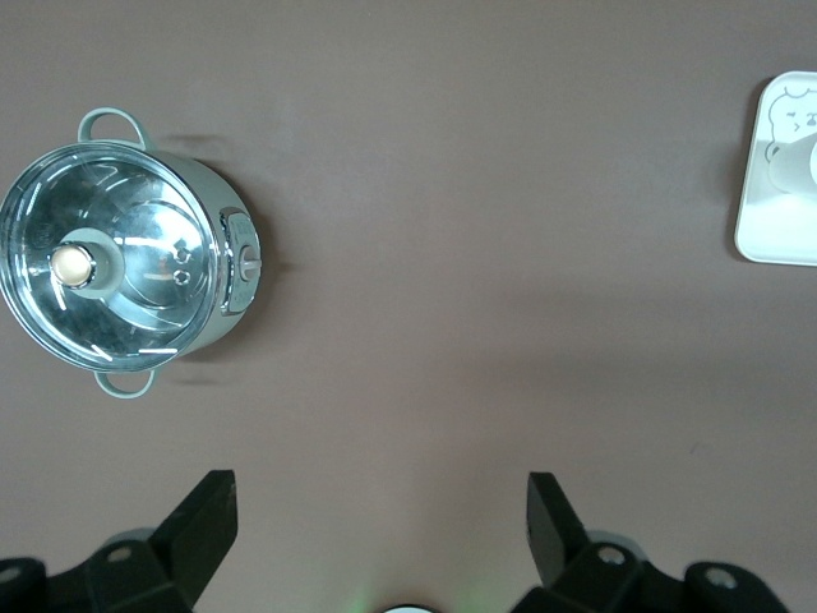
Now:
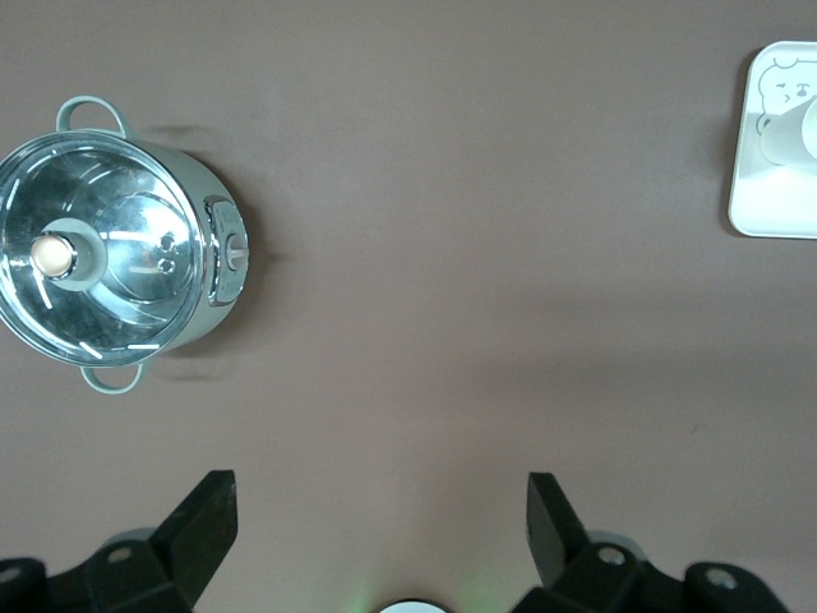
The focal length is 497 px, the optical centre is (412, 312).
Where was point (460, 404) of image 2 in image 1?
[463, 416]
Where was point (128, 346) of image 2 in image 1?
[140, 351]
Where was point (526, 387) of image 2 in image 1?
[529, 402]
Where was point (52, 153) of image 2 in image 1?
[73, 163]
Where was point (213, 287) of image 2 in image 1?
[226, 297]
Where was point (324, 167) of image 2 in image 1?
[337, 180]
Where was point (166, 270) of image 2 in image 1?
[181, 281]
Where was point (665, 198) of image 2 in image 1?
[673, 221]
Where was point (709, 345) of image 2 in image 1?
[710, 367]
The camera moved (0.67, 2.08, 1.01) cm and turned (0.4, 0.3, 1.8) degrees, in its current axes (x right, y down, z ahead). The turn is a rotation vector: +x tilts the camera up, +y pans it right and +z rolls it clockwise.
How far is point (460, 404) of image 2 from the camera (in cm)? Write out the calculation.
Match in image 1: (463, 416)
Lens distortion: small
With the camera's turn undone = (463, 416) rotated by (-0.4, -0.3, -1.8) degrees = (464, 418)
Shift in y = 418 - 404 = 14 px
Pixels from centre = 418 - 312 = 106 px
Depth = (focal length * move down - pixels from centre * move ahead) / shift = (497 * 2.08 - 106 * 1.01) / 14 = (1033.76 - 107.06) / 14 = 926.7 / 14 = 66.2 cm
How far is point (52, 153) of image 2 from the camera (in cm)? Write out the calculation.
Match in image 1: (73, 163)
Lens distortion: small
With the camera's turn undone = (73, 163) rotated by (-0.4, -0.3, -1.8) degrees = (65, 177)
Shift in y = 177 - 153 = 24 px
Pixels from centre = 177 - 312 = -135 px
Depth = (focal length * move down - pixels from centre * move ahead) / shift = (497 * 2.08 - (-135) * 1.01) / 24 = (1033.76 - (-136.35)) / 24 = 1170.11 / 24 = 48.8 cm
